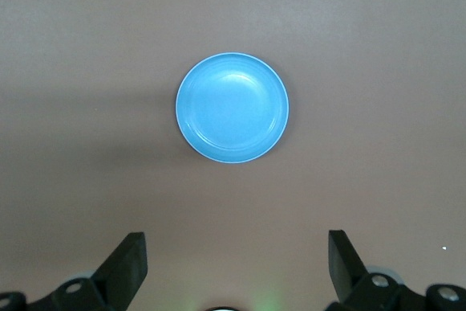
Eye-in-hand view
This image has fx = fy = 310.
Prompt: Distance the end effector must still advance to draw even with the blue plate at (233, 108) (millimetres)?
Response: Still 405 mm.

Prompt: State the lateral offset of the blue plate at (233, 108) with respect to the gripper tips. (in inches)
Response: Best guess: 1.2 in left.

